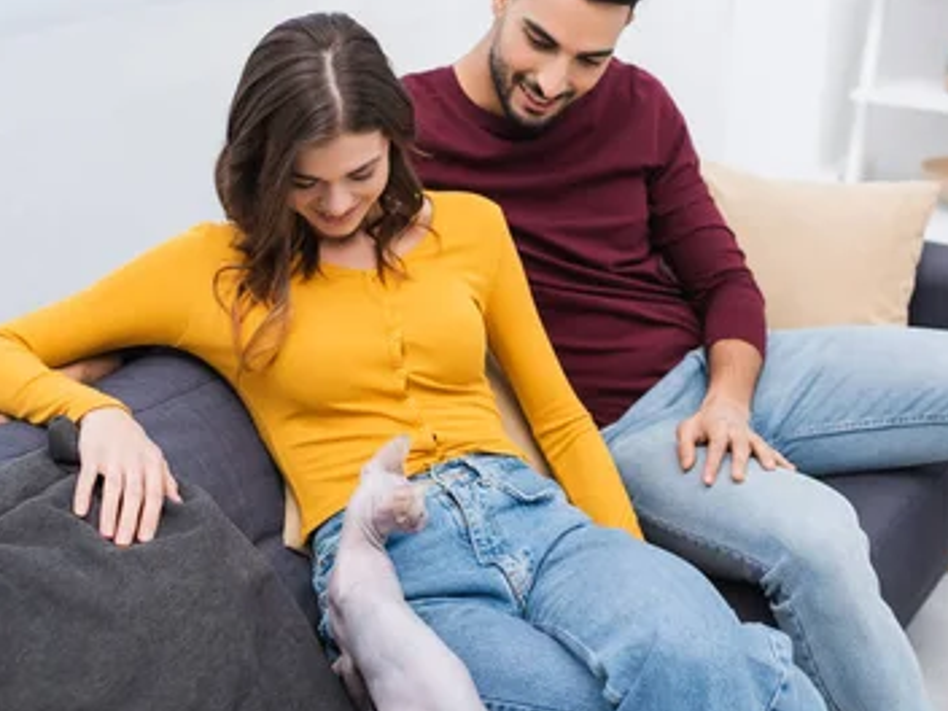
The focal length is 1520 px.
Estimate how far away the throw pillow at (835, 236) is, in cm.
210.9
